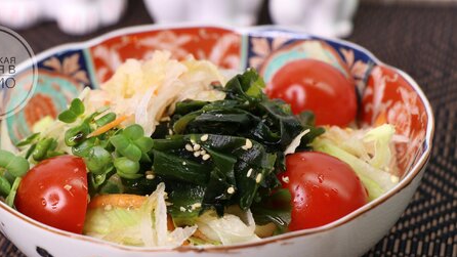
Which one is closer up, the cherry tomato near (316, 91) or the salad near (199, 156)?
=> The salad.
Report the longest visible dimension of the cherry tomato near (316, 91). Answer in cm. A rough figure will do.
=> 3 cm.
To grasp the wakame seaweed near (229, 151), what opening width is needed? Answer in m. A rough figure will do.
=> 0.05 m.
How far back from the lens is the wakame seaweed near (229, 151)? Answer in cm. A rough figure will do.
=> 30 cm.
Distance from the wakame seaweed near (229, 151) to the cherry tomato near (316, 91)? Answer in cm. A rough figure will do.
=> 8 cm.
